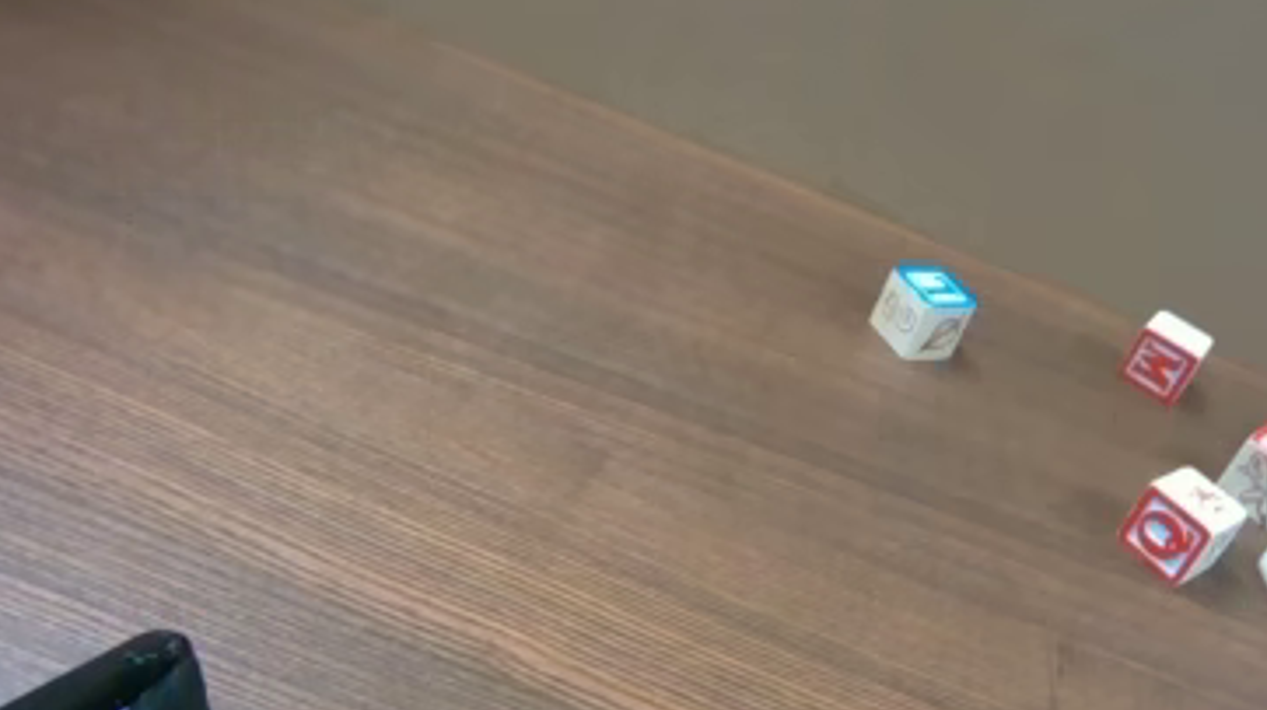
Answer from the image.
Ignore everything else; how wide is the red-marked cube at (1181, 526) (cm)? 3.3 cm
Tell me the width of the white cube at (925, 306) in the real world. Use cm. 3.9 cm
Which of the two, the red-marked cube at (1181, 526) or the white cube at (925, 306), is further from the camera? The white cube
